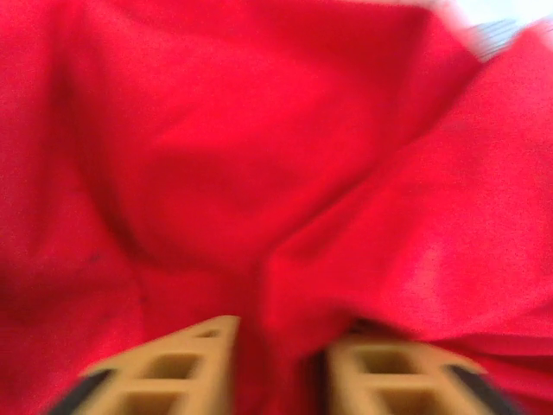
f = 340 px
How far away from the viewer does the spot at (212, 118) sit? (in mm) Answer: 108 mm
Does the spot at (322, 329) lie farther from the camera than the spot at (32, 202)? Answer: No
Say the depth of the spot at (79, 53). (in mm) Answer: 108 mm
